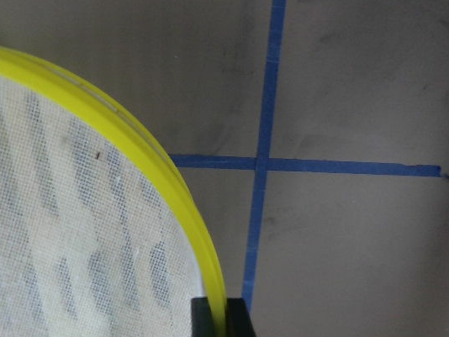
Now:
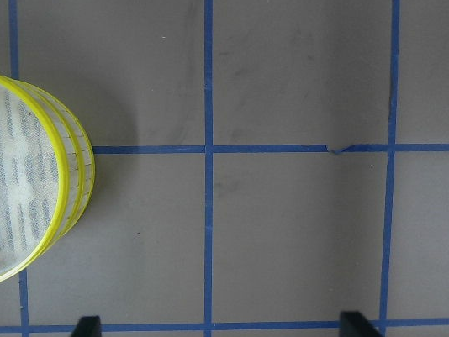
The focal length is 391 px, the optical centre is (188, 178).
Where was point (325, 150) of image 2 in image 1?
[438, 174]
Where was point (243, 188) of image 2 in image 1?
[307, 226]
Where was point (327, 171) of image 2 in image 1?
[433, 205]
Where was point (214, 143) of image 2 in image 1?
[272, 154]
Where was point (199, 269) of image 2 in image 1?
out of view
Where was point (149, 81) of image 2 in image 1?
[172, 43]
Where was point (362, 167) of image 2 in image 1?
out of view
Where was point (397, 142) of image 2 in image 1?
out of view
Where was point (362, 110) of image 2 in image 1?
out of view
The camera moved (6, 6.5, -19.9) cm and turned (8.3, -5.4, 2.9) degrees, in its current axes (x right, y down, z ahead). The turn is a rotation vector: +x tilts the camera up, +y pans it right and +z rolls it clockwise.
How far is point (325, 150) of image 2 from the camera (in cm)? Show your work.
Same point in image 1: (438, 174)
Lens distortion: small
With the camera's turn undone = (438, 174) rotated by (-8.3, 5.4, -2.9) degrees = (496, 218)
Disparity in x = 496 - 325 = 171 px
Pixels from centre = 496 - 188 = 308 px
Depth = (focal length · move right - pixels from centre · move ahead) / disparity = (391 · 6 - 308 · (-19.9)) / 171 = (2346 - (-6129.2)) / 171 = 8475.2 / 171 = 49.6 cm
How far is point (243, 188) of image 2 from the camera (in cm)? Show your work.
Same point in image 1: (307, 226)
Lens distortion: small
With the camera's turn undone = (307, 226) rotated by (-8.3, 5.4, -2.9) degrees = (357, 280)
Disparity in x = 357 - 243 = 114 px
Pixels from centre = 357 - 188 = 169 px
Depth = (focal length · move right - pixels from centre · move ahead) / disparity = (391 · 6 - 169 · (-19.9)) / 114 = (2346 - (-3363.1)) / 114 = 5709.1 / 114 = 50.1 cm
